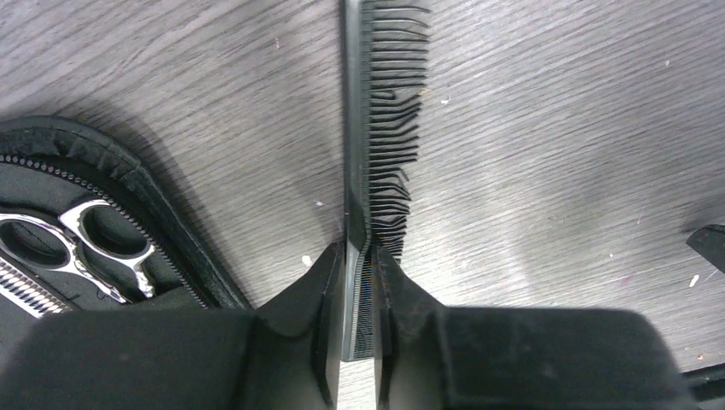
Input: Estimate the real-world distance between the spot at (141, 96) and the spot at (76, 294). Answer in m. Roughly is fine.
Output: about 0.09 meters
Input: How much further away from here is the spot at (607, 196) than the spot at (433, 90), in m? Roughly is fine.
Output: about 0.03 meters
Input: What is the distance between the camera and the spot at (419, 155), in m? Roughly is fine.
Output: about 0.13 meters
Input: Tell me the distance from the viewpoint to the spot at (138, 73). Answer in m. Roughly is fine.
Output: about 0.11 meters
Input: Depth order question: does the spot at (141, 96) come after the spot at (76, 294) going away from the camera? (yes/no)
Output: no
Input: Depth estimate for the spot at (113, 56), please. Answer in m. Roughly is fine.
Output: about 0.10 meters
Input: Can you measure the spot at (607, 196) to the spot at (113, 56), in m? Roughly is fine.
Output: about 0.18 meters
